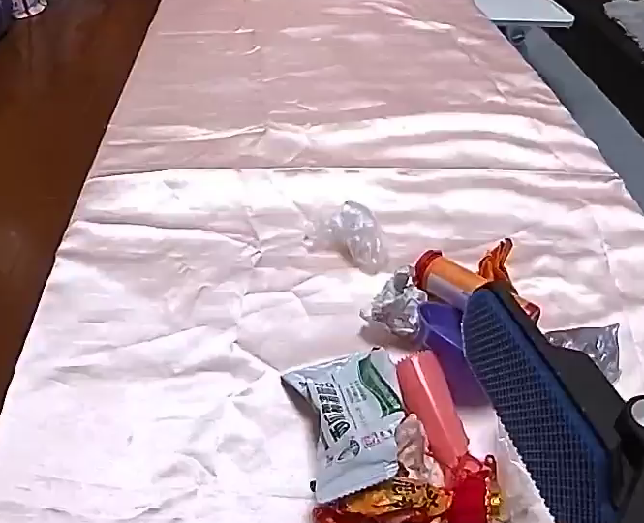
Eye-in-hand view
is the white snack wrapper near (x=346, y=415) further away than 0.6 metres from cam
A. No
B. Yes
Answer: A
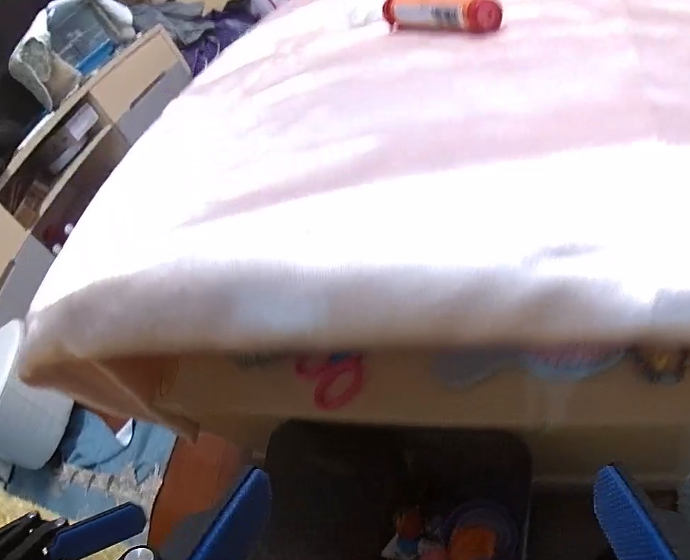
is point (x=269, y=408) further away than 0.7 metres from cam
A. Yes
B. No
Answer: B
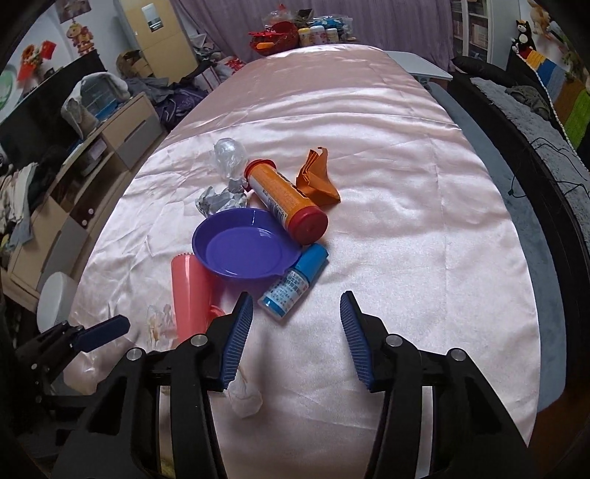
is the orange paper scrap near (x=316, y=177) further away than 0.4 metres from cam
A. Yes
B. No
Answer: B
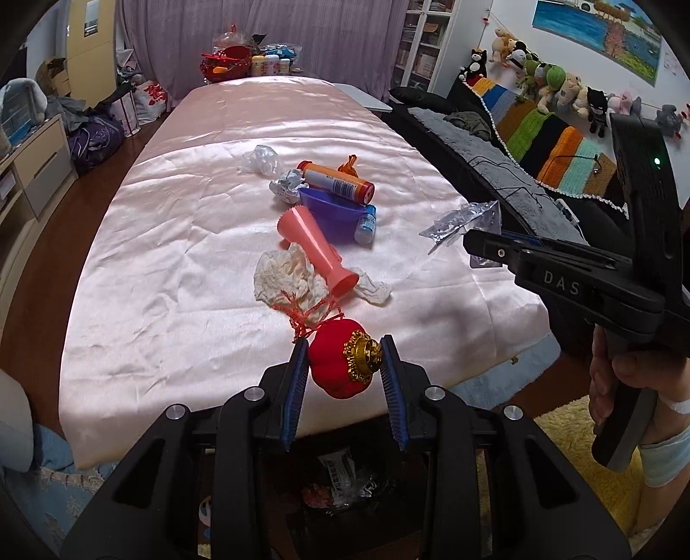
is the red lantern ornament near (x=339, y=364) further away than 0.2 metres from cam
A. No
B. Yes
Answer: A
